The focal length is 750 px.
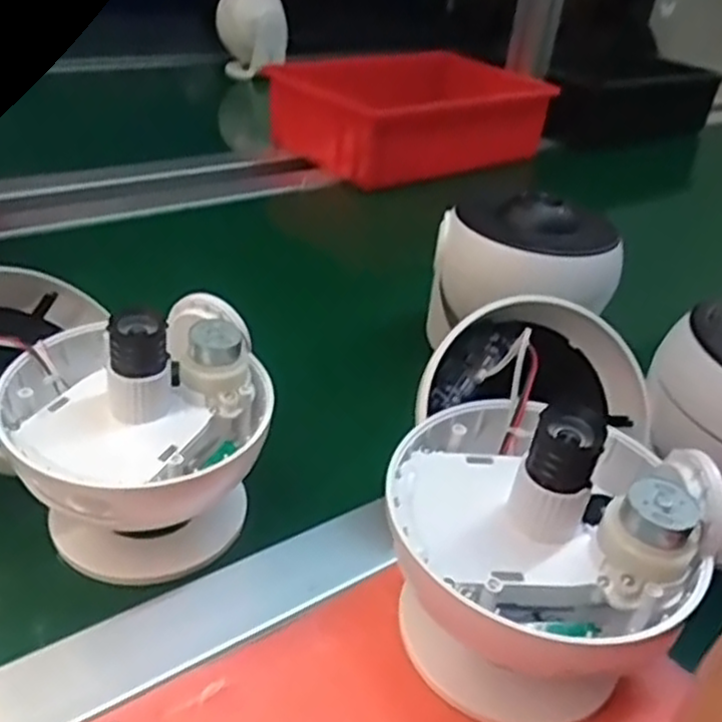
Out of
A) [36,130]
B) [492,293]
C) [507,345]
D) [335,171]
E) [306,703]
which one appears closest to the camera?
[306,703]

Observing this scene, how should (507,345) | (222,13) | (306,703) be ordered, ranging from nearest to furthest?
(306,703) → (507,345) → (222,13)

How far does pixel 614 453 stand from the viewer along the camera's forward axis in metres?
0.32

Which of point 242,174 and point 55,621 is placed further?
point 242,174

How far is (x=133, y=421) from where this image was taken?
33.3cm

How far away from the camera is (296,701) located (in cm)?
28.9

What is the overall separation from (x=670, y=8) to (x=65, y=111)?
1.15 m

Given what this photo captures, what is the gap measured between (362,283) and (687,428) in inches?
15.06

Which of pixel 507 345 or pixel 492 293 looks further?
pixel 492 293

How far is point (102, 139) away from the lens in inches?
62.51

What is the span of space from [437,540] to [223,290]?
0.54 meters

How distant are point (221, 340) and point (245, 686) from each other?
0.15 m

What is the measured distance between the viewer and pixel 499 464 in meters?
0.31

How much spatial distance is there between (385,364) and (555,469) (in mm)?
292

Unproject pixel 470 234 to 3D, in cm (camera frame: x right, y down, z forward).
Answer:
(6.8, -7.8, 46.3)

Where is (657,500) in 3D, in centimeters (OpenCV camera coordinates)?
(10.1, 4.8, 25.7)

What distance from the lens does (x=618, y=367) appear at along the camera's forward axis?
1.278 ft

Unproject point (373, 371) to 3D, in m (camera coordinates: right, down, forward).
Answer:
(0.009, 0.008, 0.553)

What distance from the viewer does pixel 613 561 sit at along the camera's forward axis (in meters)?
0.26

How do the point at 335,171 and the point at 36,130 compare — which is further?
the point at 36,130

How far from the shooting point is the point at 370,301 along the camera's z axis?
2.046 ft

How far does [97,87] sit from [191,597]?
1.45 metres

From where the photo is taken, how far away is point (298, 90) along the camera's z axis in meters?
0.81
